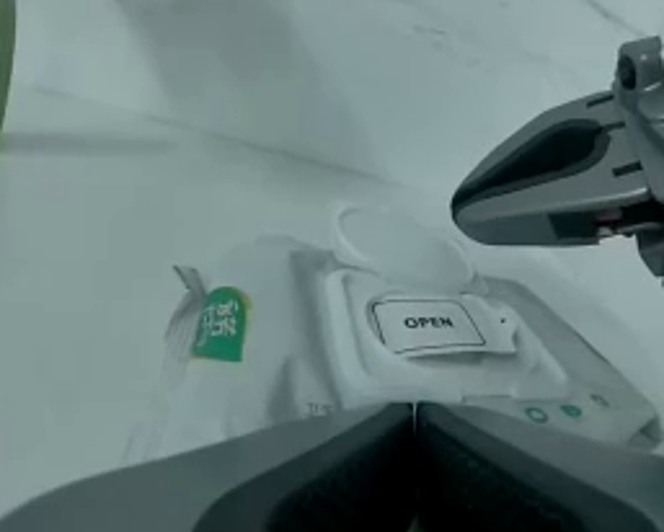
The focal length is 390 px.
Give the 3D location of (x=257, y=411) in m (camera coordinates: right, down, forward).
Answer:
(-0.024, 0.045, 0.121)

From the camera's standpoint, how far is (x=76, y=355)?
15.2 centimetres

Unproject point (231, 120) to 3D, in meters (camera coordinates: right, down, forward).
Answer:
(-0.122, -0.168, 0.444)

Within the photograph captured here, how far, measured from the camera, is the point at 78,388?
0.139 m

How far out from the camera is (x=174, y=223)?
26.0cm

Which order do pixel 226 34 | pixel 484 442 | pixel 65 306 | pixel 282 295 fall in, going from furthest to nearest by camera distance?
1. pixel 226 34
2. pixel 65 306
3. pixel 282 295
4. pixel 484 442

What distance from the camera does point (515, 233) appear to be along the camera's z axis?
18.4 cm

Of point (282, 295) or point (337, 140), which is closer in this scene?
point (282, 295)

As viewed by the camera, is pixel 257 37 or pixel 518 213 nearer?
pixel 518 213

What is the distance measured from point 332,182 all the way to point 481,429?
36.7 centimetres

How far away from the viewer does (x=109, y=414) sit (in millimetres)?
135

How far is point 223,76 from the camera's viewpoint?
0.420 meters

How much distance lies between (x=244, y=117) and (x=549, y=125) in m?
0.351

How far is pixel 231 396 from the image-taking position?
12.4 centimetres

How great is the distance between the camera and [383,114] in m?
0.444

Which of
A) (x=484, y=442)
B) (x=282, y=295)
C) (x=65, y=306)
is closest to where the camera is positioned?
(x=484, y=442)

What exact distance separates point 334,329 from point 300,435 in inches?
2.16

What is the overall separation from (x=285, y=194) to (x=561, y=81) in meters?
0.391

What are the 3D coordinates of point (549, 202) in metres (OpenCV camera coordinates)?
(0.103, -0.029, 0.165)

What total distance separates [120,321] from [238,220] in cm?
13.1

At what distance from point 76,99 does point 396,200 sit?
1.320ft

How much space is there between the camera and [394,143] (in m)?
0.461
